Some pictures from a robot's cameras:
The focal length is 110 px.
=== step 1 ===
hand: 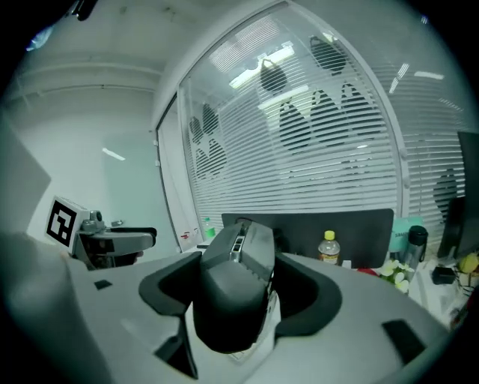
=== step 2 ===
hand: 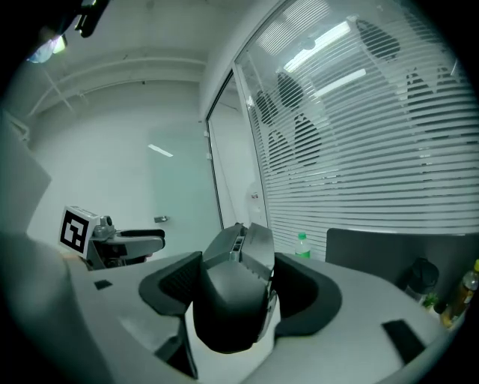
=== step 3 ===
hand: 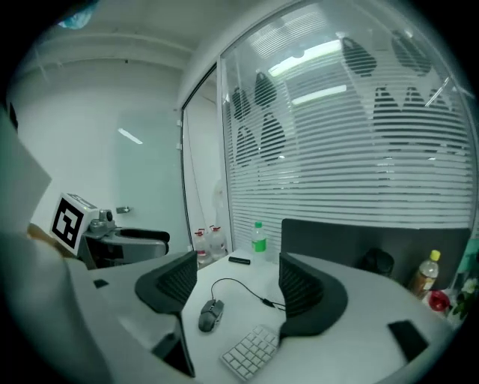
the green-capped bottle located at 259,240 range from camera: 43.2 cm
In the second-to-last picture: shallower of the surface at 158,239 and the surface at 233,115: the surface at 158,239
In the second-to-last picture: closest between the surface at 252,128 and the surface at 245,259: the surface at 245,259
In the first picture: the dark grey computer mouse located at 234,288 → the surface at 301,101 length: 62.6 cm
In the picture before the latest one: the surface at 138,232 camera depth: 19.7 cm
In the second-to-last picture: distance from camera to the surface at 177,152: 129.3 cm
